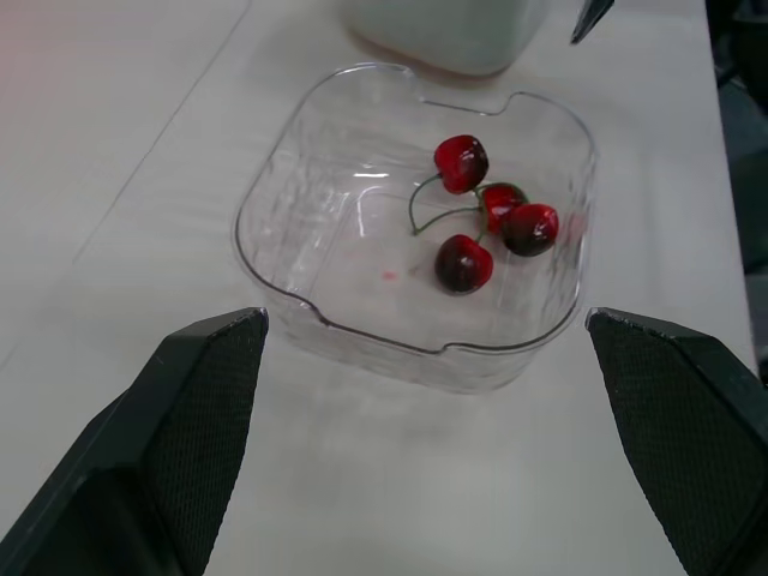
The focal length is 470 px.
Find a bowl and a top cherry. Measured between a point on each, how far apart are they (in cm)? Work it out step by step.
Bowl: pixel (342, 273), depth ~ 27.3 cm
Top cherry: pixel (460, 156), depth ~ 26.1 cm
Offset in the image plane ~ 9.2 cm
Depth offset = 27.3 - 26.1 = 1.2 cm
Straight-line distance = sqrt(offset in the image plane**2 + depth offset**2) = sqrt(9.2**2 + 1.2**2) = 9.3 cm
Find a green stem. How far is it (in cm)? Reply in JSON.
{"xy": [425, 183], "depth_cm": 30.5}
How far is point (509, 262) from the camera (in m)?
0.277
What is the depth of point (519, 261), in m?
0.278
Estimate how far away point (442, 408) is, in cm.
23.3
